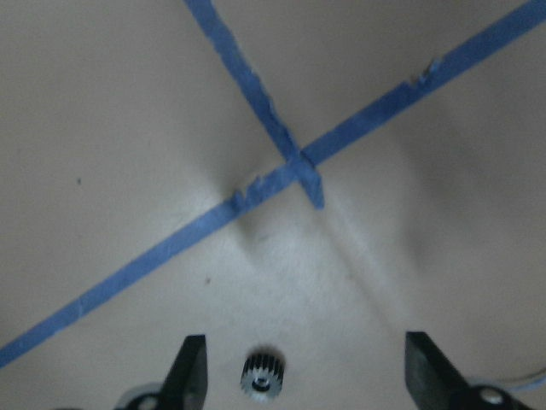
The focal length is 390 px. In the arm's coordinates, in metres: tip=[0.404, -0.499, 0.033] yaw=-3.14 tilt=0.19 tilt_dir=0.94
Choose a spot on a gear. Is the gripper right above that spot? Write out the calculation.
Gear: pixel (262, 374)
Spot straight below the gripper: (307, 304)
Error right in the image ≈ -0.023 m
Error up in the image ≈ -0.038 m
Image right, in the arm's axes = (cos(yaw), sin(yaw)) = (cos(-3.14), sin(-3.14)) = (-1.000, -0.002)
Image up, in the arm's axes = (-sin(yaw), cos(yaw)) = (0.002, -1.000)
Move = error right · image right + error up · image up = -0.023 · (-1.000, -0.002) + (-0.038) · (0.002, -1.000) = (0.023, 0.038) m
Target = tip + move = (0.404, -0.499) + (0.023, 0.038) = (0.427, -0.461) m
Length of the move = √(0.023² + 0.038²) = 0.044 m
Lined up (within 0.02 m)? 0.044 ≥ 0.02, so no
